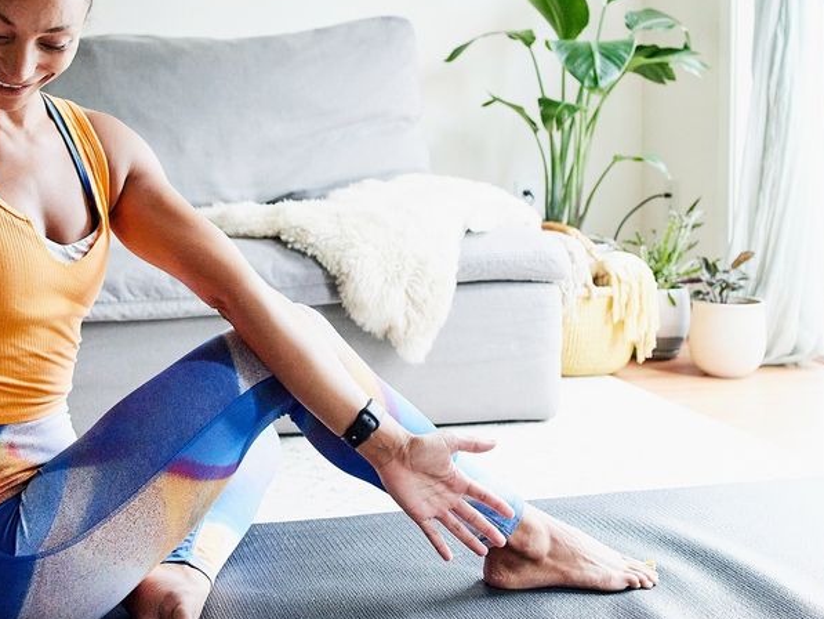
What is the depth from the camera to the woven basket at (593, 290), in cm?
317.2
